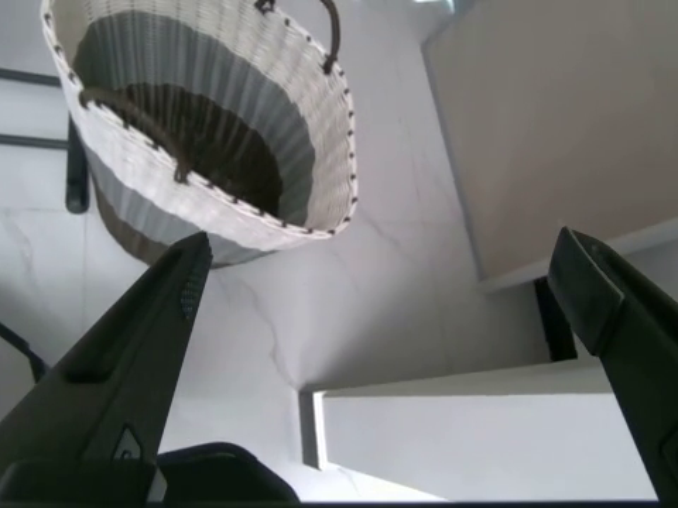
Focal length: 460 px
Okay, the surface at <510, 446> versus the surface at <577, 140>: which one's closer to the camera?

The surface at <510, 446>.

From this vantage point, how far off is the surface at <641, 253>? (Unit: centimeters)

Approximately 97.0 centimetres.

What distance is the surface at <137, 175> from the camera at? (Unit: centimeters)

Roughly 60.9 centimetres from the viewpoint.

Range to the surface at <640, 91>? (Unit: centimeters)

Looks like 94.3 centimetres.

Kindly provide the distance between the surface at <413, 50> and the surface at <510, 446>. (Unit: centimeters)

Straight line: 132.8 centimetres.

